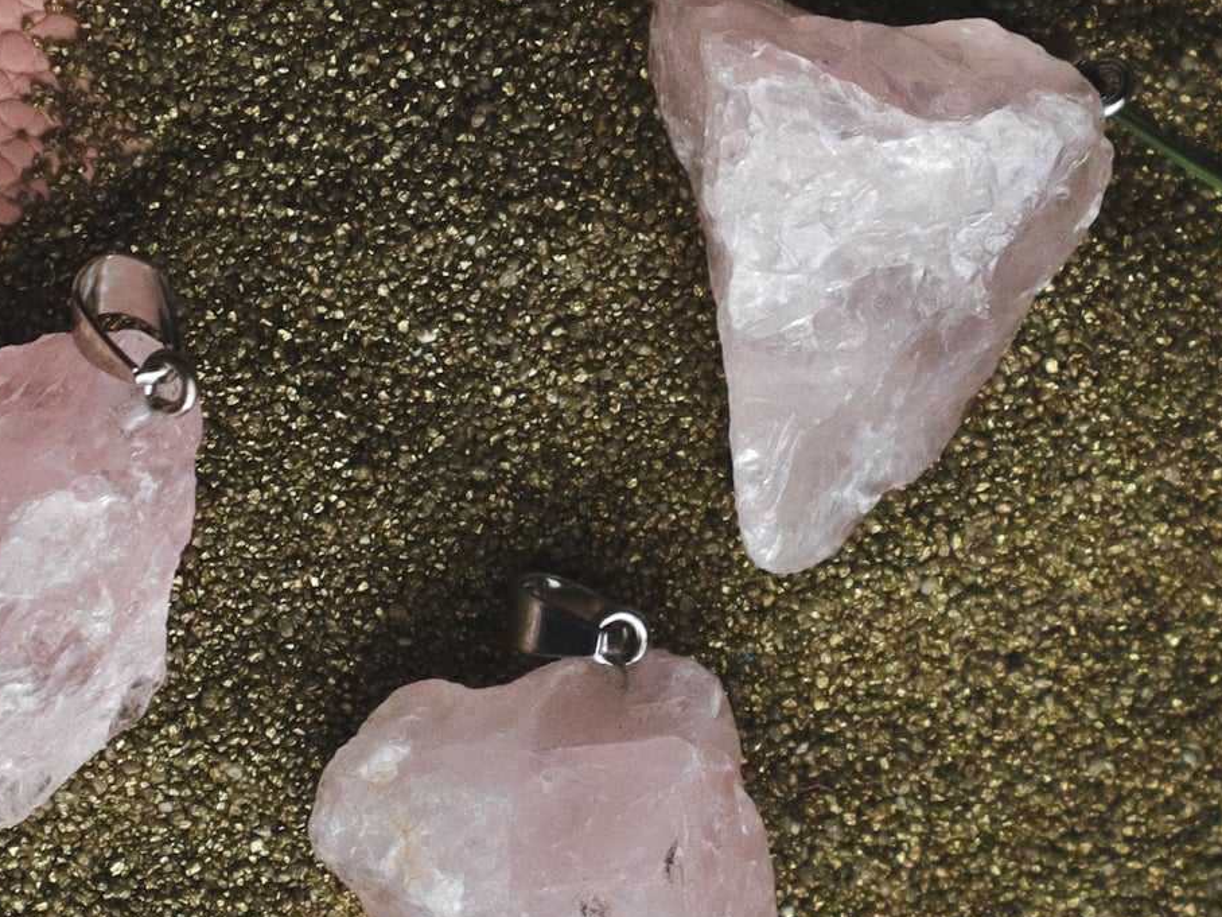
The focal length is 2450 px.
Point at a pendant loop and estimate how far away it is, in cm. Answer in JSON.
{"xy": [131, 311], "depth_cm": 14.3}
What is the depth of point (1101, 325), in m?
0.15
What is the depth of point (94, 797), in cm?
14.7
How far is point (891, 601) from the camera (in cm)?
15.1
